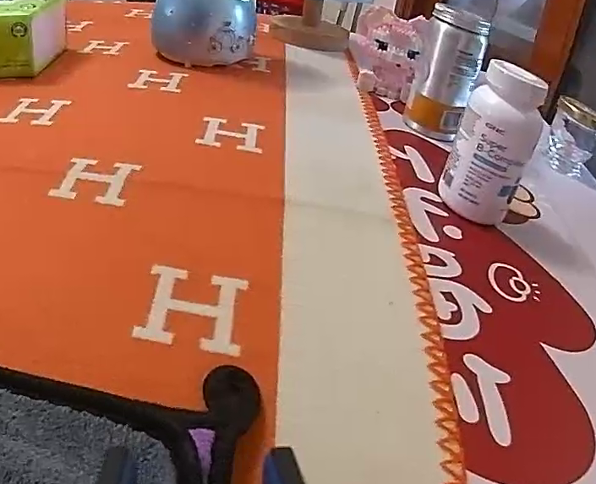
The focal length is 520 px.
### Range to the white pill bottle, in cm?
30.3 centimeters.

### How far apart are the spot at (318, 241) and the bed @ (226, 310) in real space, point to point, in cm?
Bed not found.

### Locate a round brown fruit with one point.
No round brown fruit visible.

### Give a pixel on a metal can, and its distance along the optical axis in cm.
(445, 76), 41.4 centimeters

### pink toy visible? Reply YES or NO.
YES.

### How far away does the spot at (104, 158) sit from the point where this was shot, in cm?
30.2 centimeters.

